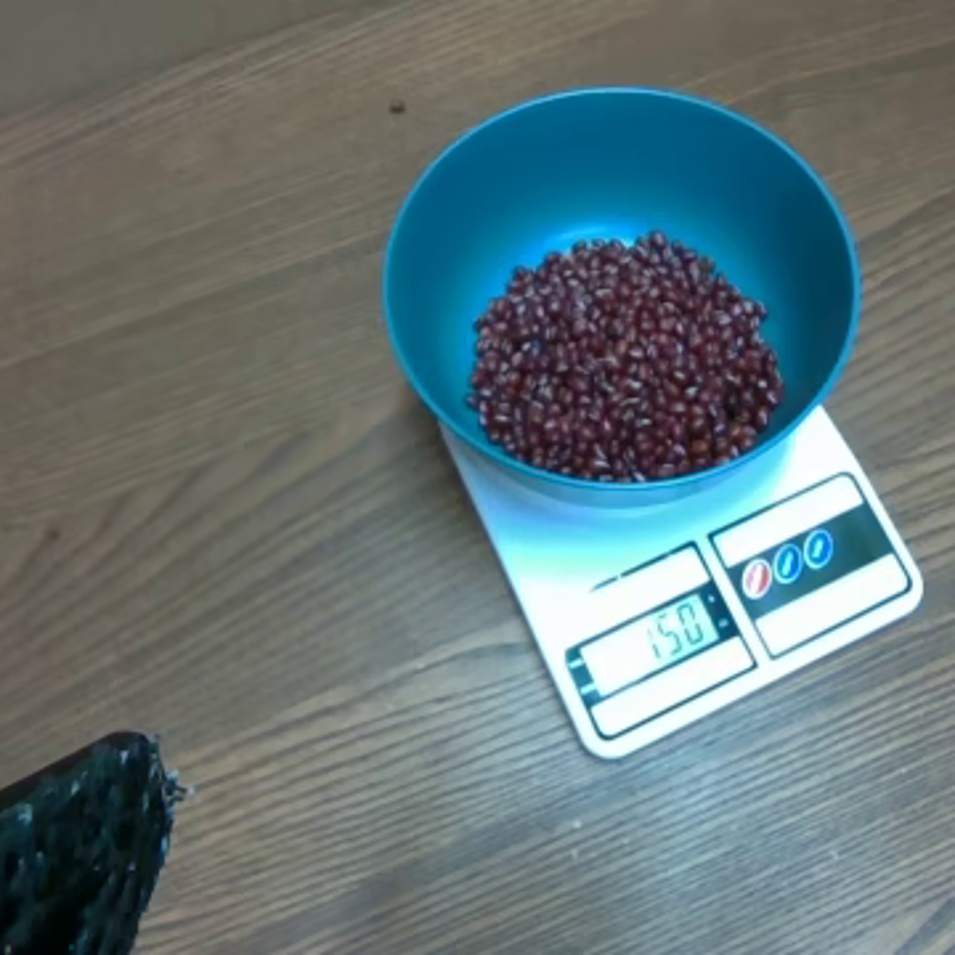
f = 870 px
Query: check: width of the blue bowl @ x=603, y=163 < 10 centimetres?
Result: no
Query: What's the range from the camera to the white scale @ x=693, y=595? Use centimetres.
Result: 34.4 centimetres
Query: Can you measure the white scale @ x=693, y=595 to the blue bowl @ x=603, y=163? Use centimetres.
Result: 18.2 centimetres
